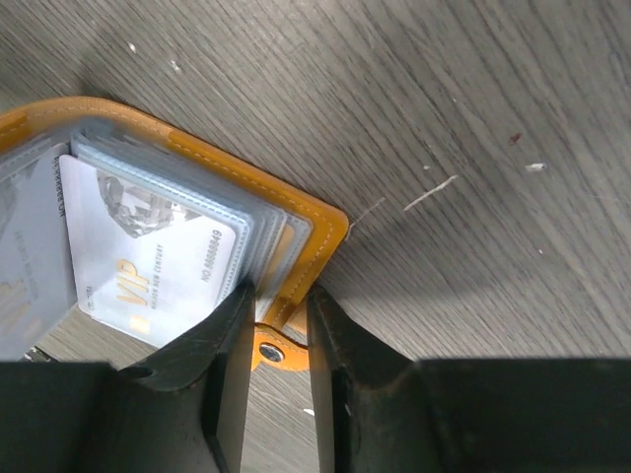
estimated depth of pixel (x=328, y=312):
0.112 m.
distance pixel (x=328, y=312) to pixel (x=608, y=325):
0.083 m.
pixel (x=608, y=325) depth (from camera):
0.127 m.
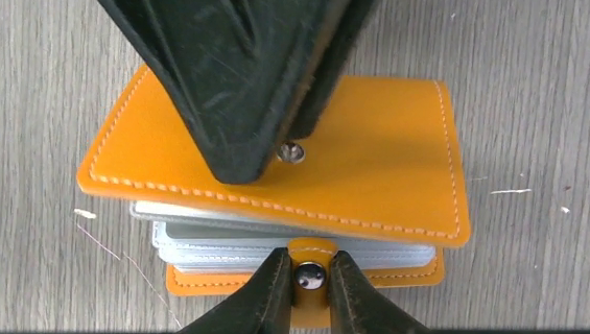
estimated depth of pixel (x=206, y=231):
0.142 m.
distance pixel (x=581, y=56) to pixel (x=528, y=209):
0.064 m.
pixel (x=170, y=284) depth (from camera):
0.162 m.
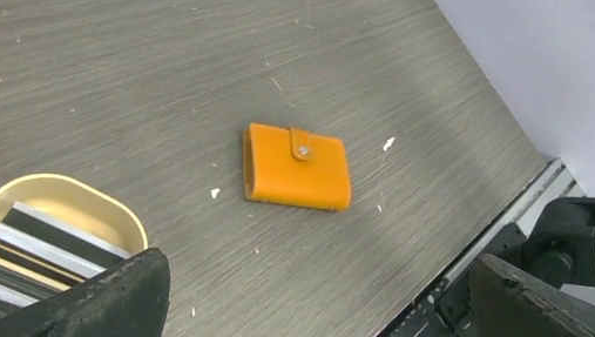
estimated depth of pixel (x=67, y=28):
0.448 m.
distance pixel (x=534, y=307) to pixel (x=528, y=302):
0.003 m.
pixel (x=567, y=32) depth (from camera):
0.698 m.
